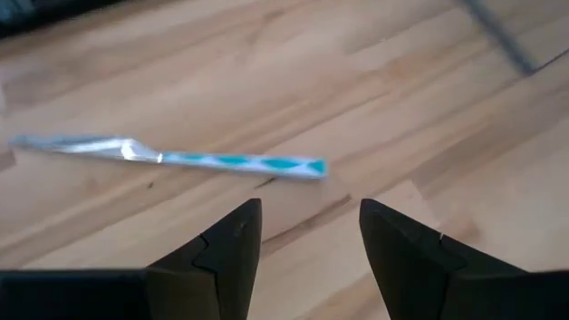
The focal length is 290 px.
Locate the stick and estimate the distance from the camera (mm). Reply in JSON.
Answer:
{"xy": [167, 158], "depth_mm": 213}

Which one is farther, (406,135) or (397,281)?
(406,135)

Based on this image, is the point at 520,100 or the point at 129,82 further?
the point at 520,100

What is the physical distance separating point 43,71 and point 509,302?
30.0cm

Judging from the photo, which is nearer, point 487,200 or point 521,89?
point 487,200

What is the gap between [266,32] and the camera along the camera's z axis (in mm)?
256

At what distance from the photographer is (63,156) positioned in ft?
0.681

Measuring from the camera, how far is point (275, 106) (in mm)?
235

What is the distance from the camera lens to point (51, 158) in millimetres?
206

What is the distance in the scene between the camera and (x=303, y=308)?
19.2 cm

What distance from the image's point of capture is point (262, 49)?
251 millimetres

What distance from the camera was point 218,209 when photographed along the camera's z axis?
0.677ft

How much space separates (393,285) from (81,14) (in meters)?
0.304

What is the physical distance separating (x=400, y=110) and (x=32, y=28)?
1.006 feet

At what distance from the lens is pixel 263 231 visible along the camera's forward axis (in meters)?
0.205

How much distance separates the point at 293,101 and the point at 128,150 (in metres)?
0.130

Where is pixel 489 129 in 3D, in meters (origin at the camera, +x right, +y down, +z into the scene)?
(0.175, -0.026, 0.248)

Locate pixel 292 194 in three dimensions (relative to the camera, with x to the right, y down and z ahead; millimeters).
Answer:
(6, 25, 214)
